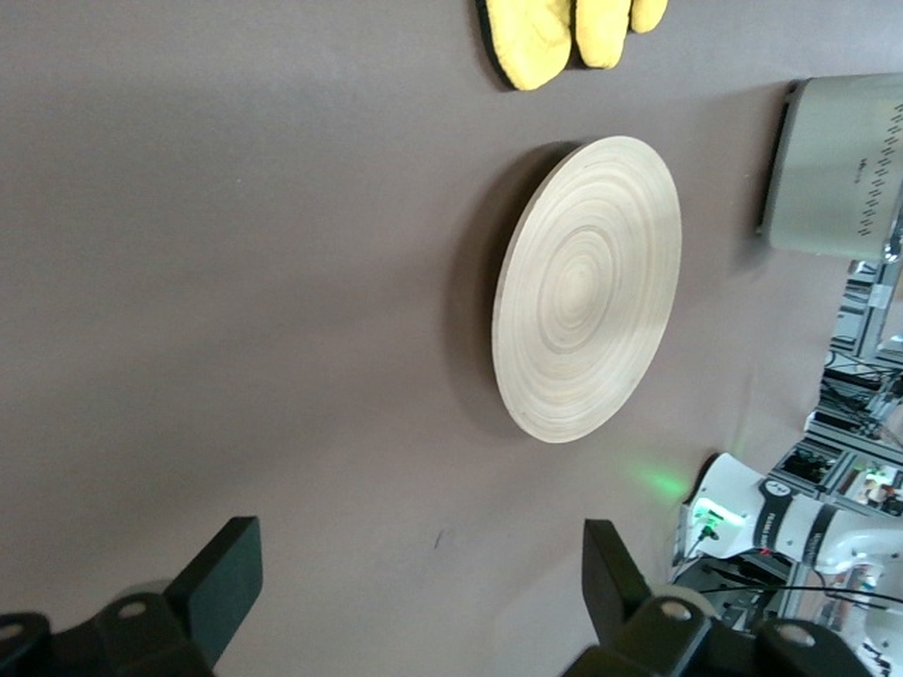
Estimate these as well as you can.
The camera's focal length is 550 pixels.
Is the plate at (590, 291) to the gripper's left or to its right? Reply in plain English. With the gripper as reference, the plate at (590, 291) sits to the right.
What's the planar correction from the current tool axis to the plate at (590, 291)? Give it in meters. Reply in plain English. In the tool frame, pointing the fingers straight at the plate at (590, 291) calls for a shift of 0.146 m to the right and 0.082 m up.
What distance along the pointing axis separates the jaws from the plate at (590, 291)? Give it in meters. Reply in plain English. For the fingertips to be even with the plate at (590, 291), the arm must advance 0.400 m.
